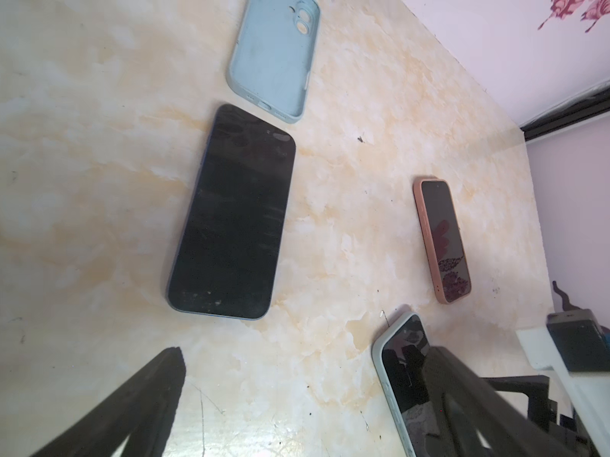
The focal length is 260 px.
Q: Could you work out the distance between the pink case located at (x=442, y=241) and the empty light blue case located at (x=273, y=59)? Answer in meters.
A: Straight-line distance, the pink case located at (x=442, y=241) to the empty light blue case located at (x=273, y=59): 0.28 meters.
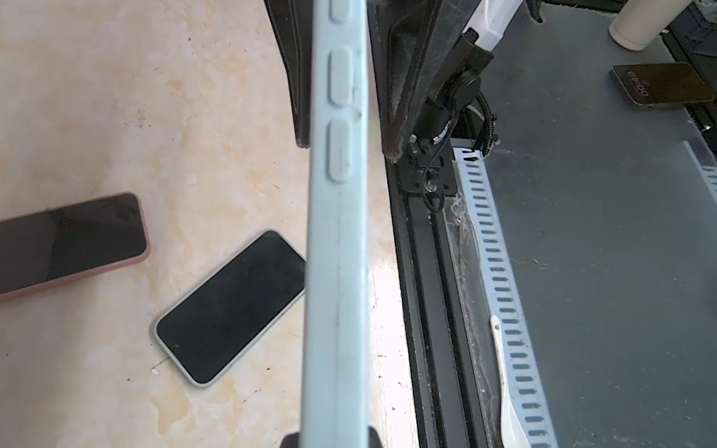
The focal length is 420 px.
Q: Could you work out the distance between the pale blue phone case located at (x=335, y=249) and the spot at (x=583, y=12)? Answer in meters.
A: Straight-line distance, the pale blue phone case located at (x=335, y=249) to the spot at (x=583, y=12): 0.87 meters.
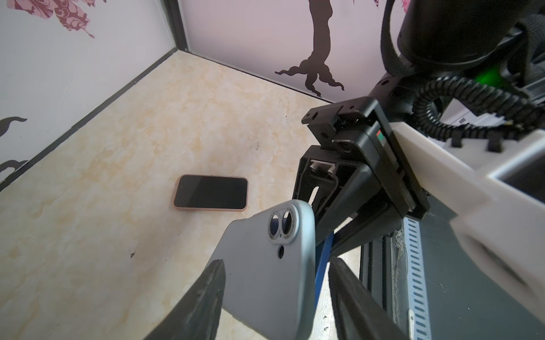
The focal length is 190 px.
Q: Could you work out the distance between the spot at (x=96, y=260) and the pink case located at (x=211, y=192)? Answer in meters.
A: Straight-line distance, the spot at (x=96, y=260) to the pink case located at (x=211, y=192): 0.21 meters.
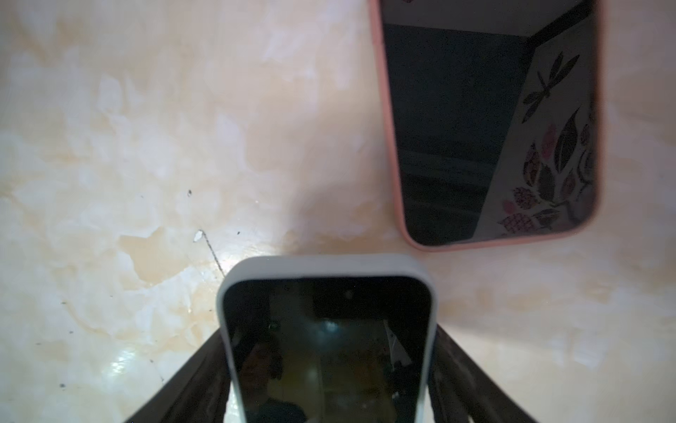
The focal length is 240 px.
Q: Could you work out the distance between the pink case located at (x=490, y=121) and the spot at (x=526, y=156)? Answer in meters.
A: Straight-line distance, the pink case located at (x=490, y=121) to the spot at (x=526, y=156): 0.02 meters.
